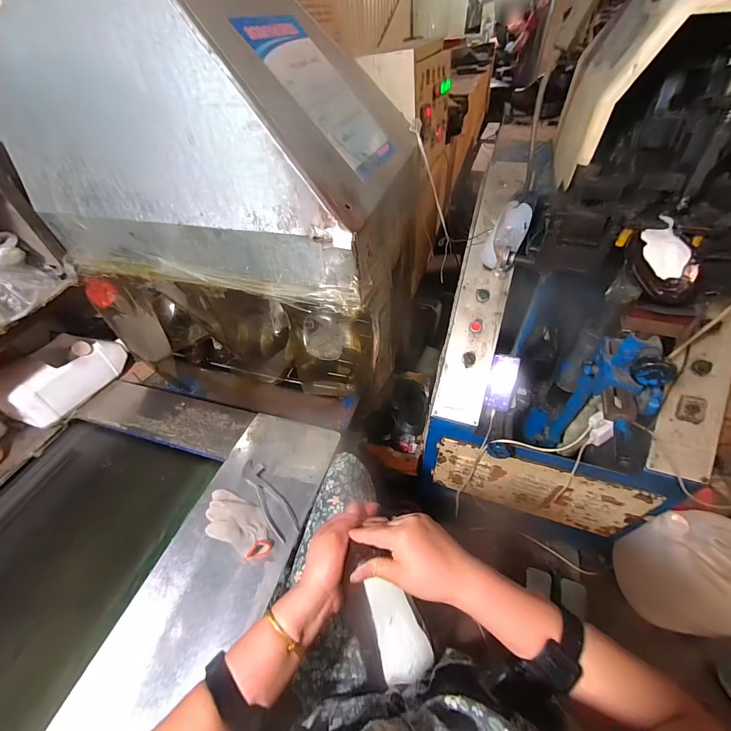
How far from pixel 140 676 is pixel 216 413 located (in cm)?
49.1

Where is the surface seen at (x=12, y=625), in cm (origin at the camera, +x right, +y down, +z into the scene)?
(-61.5, 45.2, 58.6)

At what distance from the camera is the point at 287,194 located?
1.773ft

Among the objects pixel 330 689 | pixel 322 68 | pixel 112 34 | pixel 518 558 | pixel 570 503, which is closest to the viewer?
pixel 330 689

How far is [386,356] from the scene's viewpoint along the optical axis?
0.916 m

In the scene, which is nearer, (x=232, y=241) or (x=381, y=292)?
(x=232, y=241)

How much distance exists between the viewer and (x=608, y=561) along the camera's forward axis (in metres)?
1.176

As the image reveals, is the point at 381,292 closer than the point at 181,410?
Yes

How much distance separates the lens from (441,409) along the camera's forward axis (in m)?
0.947

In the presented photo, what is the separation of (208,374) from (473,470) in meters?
0.875

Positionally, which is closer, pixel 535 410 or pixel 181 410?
pixel 181 410

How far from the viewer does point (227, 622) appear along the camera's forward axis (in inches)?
21.28

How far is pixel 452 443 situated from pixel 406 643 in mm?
625

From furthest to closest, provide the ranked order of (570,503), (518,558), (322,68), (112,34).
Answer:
(518,558), (570,503), (322,68), (112,34)

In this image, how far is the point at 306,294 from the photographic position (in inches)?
26.21

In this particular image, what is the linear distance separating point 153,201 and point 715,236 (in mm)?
985

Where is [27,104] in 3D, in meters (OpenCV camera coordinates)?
(-0.621, -0.481, 0.619)

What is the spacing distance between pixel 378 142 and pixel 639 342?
61.5 centimetres

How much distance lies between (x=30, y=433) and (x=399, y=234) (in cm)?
103.6

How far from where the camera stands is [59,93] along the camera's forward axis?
59.6 centimetres

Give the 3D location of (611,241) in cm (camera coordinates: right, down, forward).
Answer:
(46.5, -23.4, 63.7)

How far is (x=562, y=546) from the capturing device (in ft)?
4.115

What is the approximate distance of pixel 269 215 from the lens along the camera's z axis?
1.846 feet
